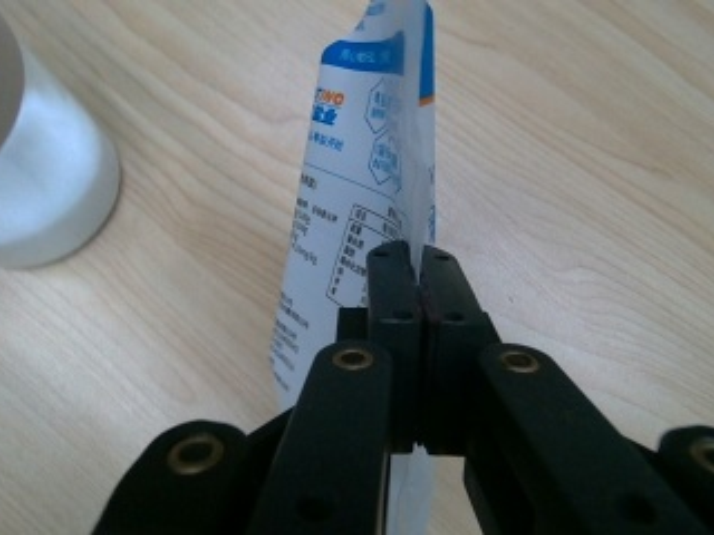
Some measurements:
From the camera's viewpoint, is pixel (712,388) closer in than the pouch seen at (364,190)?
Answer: nope
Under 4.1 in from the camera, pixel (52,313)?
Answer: nope
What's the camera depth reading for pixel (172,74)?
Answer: approximately 9.3 in
